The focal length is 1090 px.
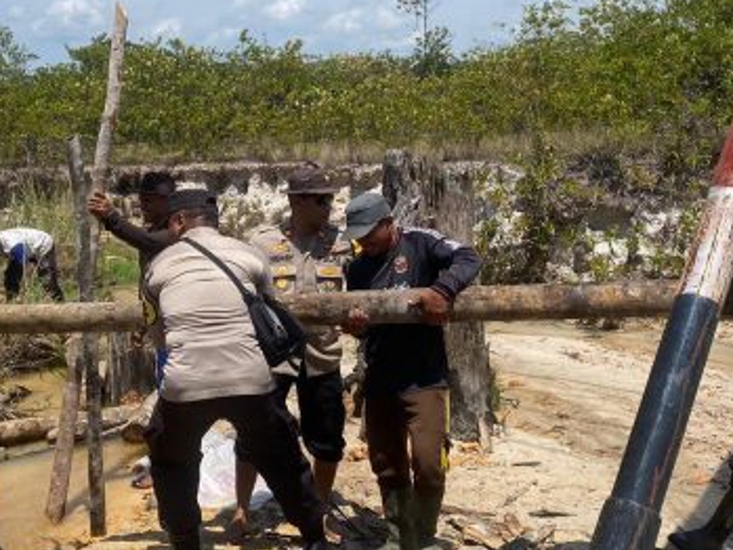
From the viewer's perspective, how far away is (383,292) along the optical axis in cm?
502

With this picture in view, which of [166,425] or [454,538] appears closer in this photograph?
[166,425]

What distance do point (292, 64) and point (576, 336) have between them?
11700 mm

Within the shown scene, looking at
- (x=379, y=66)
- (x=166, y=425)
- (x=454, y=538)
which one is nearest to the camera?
(x=166, y=425)

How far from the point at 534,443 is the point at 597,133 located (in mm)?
8524

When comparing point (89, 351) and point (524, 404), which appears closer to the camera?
point (89, 351)

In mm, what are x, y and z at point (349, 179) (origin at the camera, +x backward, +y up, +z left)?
(-16991, 1495, 267)

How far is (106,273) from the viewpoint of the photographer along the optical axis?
13.5 meters

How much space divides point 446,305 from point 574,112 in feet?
38.5

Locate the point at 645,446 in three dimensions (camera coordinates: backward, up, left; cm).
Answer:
(-333, -50, -81)

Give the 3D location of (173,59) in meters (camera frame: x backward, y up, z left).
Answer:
(-21.56, 4.36, 3.90)

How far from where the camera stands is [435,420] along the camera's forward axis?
5.17m

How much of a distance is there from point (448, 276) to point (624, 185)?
33.4 feet

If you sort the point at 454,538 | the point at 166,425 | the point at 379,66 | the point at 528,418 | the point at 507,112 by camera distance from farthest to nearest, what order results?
the point at 379,66
the point at 507,112
the point at 528,418
the point at 454,538
the point at 166,425

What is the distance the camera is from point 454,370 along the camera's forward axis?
24.8ft

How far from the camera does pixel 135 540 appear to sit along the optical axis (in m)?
5.97

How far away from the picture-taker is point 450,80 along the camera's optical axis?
62.9 feet

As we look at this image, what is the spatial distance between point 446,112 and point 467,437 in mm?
10184

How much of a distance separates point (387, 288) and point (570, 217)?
932 centimetres

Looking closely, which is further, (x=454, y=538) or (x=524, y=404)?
(x=524, y=404)

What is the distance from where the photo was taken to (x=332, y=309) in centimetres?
508

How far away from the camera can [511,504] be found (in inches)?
261

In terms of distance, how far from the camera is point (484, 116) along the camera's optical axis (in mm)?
17049
